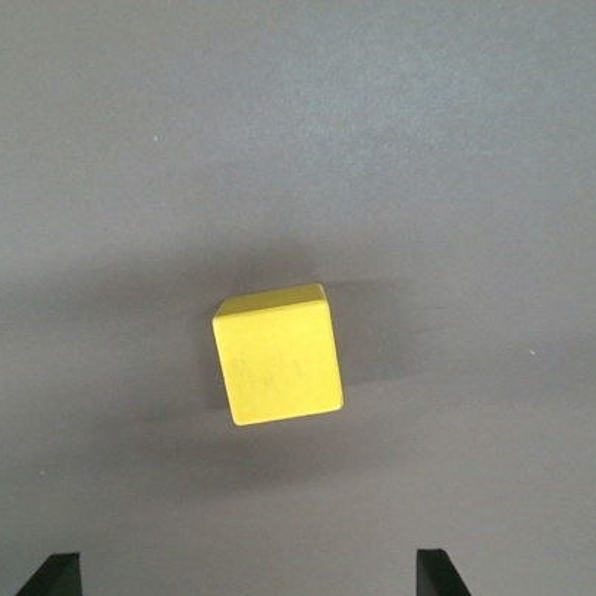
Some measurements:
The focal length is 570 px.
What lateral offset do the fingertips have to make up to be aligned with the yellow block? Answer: 0.007 metres to the right
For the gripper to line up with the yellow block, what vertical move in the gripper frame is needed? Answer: 0.057 metres up
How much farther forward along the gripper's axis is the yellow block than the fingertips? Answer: Approximately 0.087 metres
